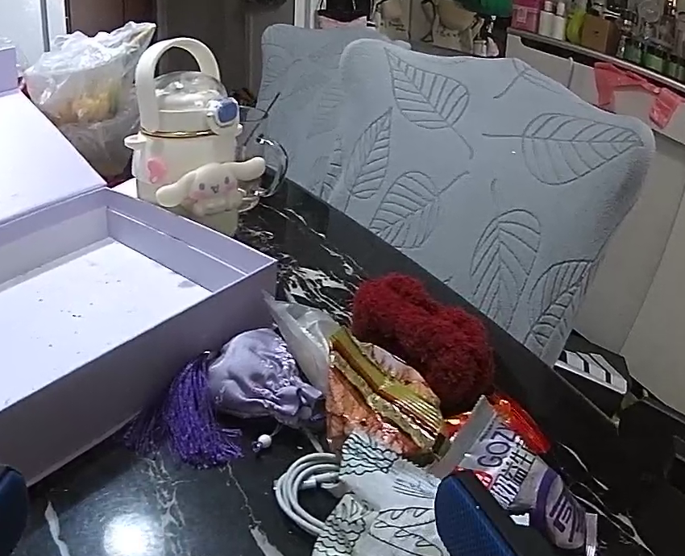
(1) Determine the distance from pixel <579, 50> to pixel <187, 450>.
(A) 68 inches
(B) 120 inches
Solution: (A)
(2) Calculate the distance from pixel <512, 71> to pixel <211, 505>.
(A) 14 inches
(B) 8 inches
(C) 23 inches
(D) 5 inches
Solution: (C)
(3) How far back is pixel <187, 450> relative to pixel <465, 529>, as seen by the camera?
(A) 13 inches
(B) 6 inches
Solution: (B)
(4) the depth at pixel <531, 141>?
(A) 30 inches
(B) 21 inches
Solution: (B)
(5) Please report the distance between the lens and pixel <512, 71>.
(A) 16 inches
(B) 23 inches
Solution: (B)
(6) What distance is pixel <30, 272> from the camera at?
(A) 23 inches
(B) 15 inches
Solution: (B)
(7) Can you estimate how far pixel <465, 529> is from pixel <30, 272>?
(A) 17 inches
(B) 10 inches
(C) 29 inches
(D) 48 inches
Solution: (A)
